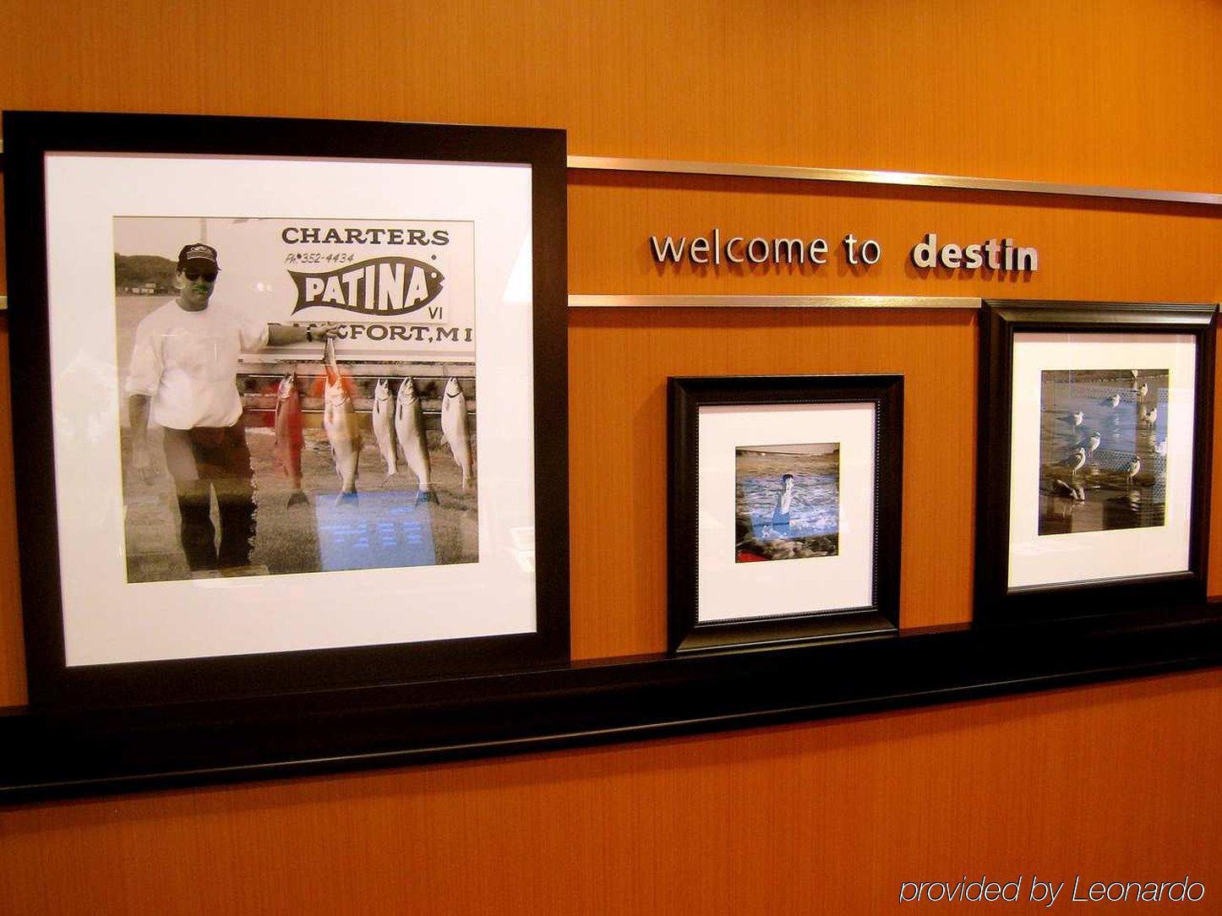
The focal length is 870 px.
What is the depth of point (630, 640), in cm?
111.9
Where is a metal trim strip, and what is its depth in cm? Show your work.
Location: (774, 303)
Edge pixels: (569, 299), (979, 303)
Size in pixels = sqrt((979 - 569)^2 + (303 - 299)^2) = 410 px
True size ≈ 54.0 cm
Depth = focal length * true size / size in pixels = 870 * 54.0 / 410 = 114.6 cm
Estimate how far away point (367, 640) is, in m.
1.036
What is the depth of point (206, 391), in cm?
98.2
